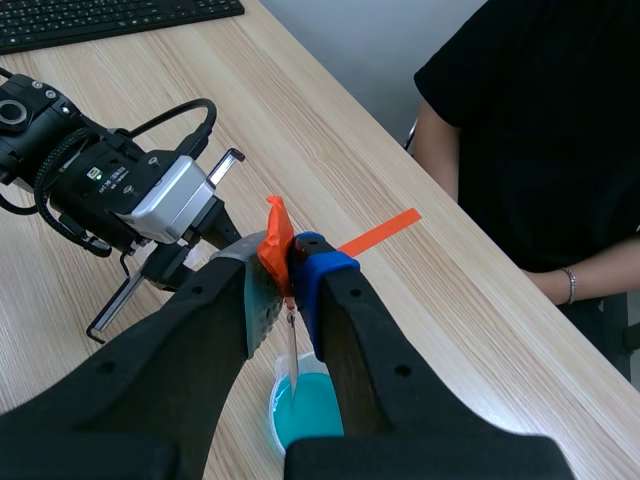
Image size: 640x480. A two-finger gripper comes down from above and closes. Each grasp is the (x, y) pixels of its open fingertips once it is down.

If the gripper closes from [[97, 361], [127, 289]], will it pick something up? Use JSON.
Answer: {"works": false, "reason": "blocked"}

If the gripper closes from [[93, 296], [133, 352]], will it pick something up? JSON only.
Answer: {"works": true}

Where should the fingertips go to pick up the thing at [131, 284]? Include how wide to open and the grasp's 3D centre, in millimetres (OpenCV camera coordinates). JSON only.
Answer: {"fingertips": [[96, 306], [131, 337]], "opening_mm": 36, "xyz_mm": [-150, 59, 275]}

